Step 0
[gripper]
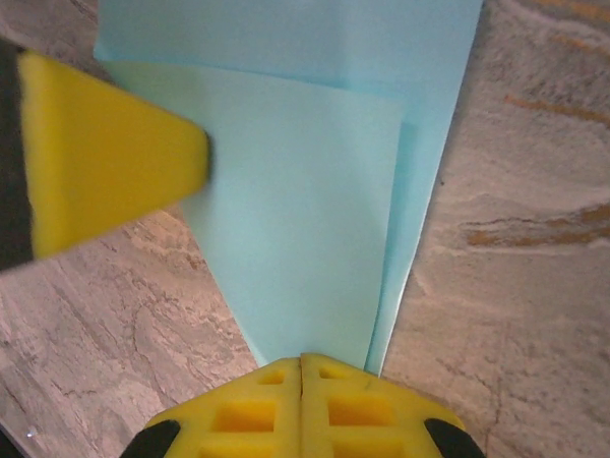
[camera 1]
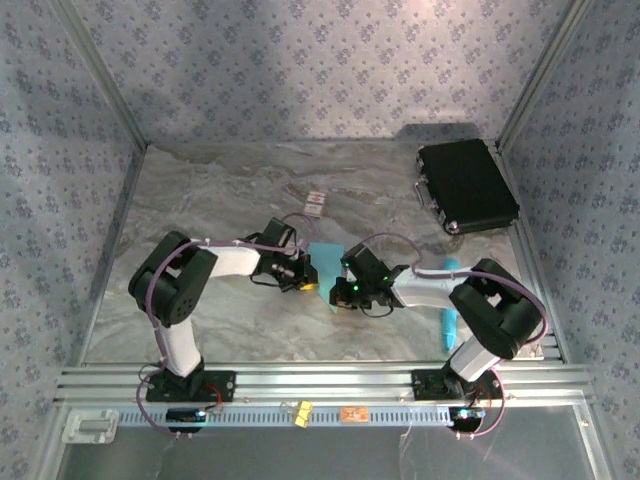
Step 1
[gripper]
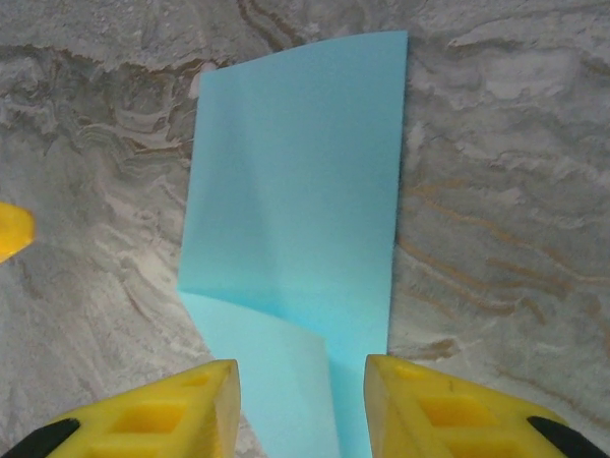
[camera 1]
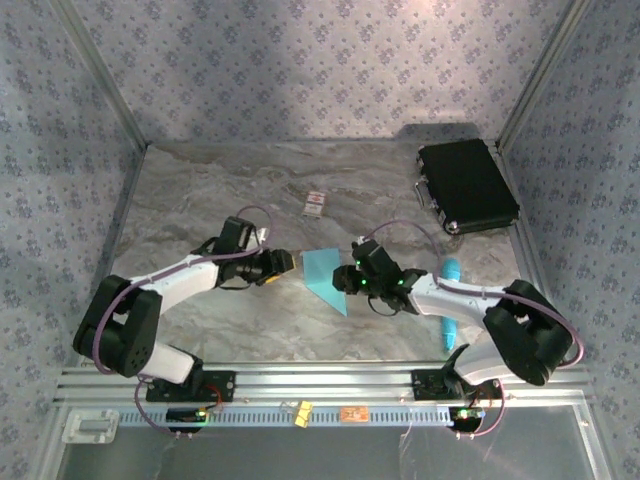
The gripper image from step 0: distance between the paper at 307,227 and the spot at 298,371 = 3 cm
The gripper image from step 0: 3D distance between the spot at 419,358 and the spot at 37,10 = 15 cm
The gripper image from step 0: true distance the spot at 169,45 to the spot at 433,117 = 7 cm
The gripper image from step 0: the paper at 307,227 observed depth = 8 cm
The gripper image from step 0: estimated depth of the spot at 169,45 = 10 cm
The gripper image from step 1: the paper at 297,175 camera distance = 16 cm
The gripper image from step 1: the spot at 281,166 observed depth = 16 cm
